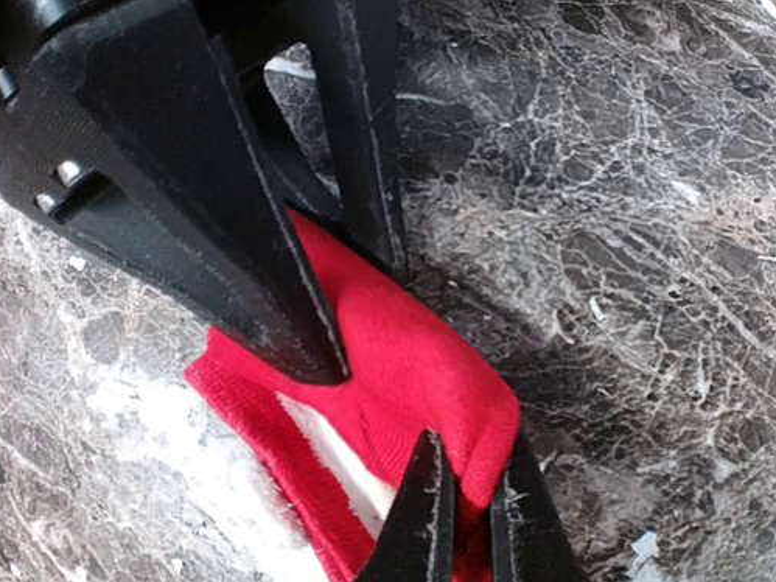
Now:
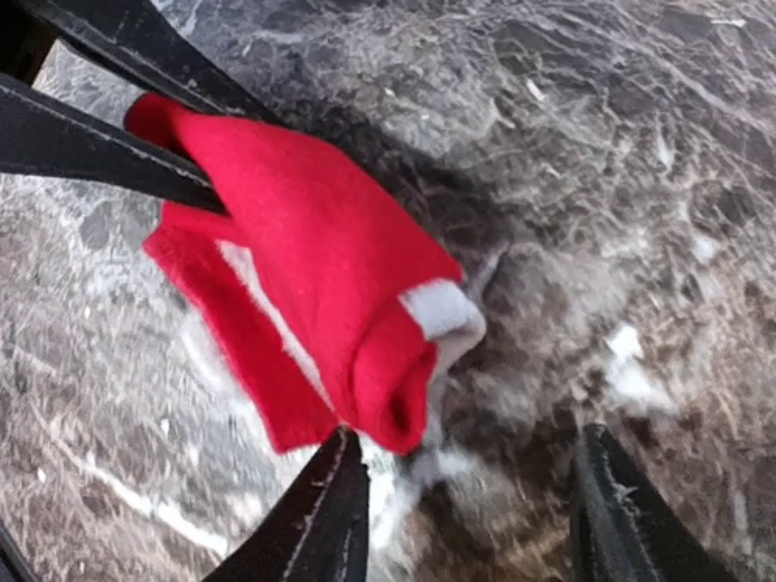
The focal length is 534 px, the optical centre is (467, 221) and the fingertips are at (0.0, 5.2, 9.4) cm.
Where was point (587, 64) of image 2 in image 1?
[645, 289]
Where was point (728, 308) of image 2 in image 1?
[733, 519]
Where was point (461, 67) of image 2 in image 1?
[527, 271]
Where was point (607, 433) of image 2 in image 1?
out of view
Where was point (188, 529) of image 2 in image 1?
out of view
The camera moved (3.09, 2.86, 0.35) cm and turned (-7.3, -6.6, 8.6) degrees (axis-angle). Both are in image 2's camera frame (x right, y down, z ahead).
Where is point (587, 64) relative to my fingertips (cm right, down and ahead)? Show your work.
In image 1: (645, 289)
Lens distortion: small
With the camera's turn undone = (645, 289) rotated by (7.3, 6.6, -8.6) degrees = (719, 189)
Disparity in x = 719 - 587 = 132 px
Pixels from centre = 719 - 467 = 252 px
Depth = (focal length · move right - pixels from centre · move ahead) / disparity = (534 · 3.09 - 252 · 0.35) / 132 = (1650.06 - 88.2) / 132 = 1561.86 / 132 = 11.8 cm
Right of the camera ≈ 2.8 cm
Down from the camera ≈ -3.6 cm
From the fingertips = (right, down, depth) - fingertips = (2.8, -3.6, 11.8) - (0.0, 5.2, 9.4) = (2.8, -8.8, 2.4) cm
Is that point where the fingertips would close? no
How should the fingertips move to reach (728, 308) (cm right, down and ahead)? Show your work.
In image 1: (733, 519)
Lens distortion: too large to triangulate
Estimated depth ≈ 9.6 cm
Right of the camera ≈ 5.2 cm
Down from the camera ≈ 1.7 cm
From the fingertips = (right, down, depth) - fingertips = (5.2, 1.7, 9.6) - (0.0, 5.2, 9.4) = (5.2, -3.5, 0.2) cm
Is that point where the fingertips would close? no
